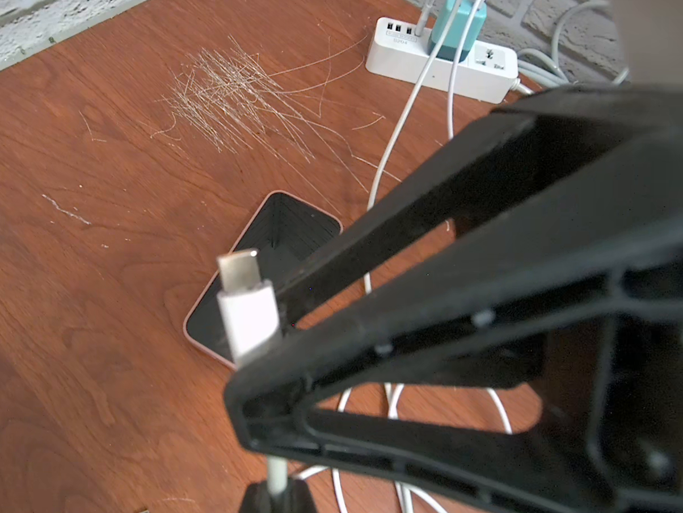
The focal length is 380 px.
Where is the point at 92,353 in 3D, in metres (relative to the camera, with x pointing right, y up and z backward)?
(-0.178, -0.065, -0.244)

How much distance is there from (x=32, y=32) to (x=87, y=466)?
1.379ft

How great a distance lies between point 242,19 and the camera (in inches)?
17.41

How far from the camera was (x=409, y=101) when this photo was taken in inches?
16.41

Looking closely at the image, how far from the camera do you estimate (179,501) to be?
0.722 ft

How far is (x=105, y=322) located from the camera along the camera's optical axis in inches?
10.05

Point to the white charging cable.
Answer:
[277, 471]

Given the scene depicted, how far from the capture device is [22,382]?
0.737 feet

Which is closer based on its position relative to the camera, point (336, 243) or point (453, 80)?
point (336, 243)

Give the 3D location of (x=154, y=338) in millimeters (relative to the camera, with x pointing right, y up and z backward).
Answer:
(-139, -56, -259)

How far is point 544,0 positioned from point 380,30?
0.685ft

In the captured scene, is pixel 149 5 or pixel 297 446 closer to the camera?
pixel 297 446

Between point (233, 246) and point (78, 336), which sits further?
point (233, 246)

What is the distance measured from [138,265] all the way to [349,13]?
389 mm

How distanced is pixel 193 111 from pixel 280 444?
35.7 cm

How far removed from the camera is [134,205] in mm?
303

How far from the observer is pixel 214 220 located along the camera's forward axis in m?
0.32

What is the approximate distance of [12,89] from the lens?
12.88 inches
